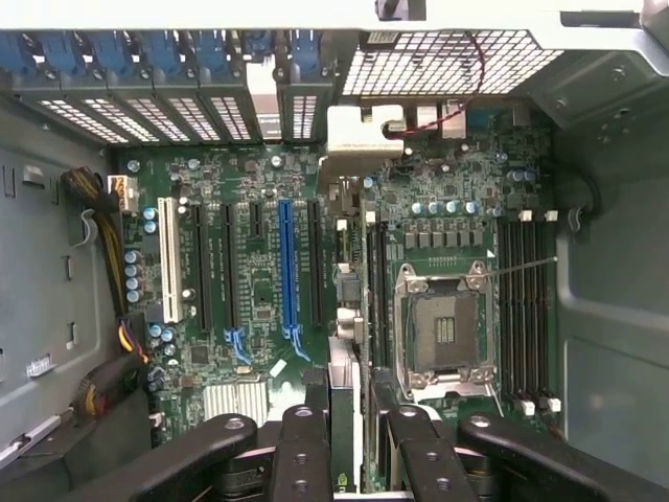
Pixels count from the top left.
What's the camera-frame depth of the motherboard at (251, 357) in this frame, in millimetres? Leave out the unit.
296

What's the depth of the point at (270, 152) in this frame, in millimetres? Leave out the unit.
296

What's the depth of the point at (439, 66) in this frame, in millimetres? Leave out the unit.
223

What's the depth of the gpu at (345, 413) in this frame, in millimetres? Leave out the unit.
130

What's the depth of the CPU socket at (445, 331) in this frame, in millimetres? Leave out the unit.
309

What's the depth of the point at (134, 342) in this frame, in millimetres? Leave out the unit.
251

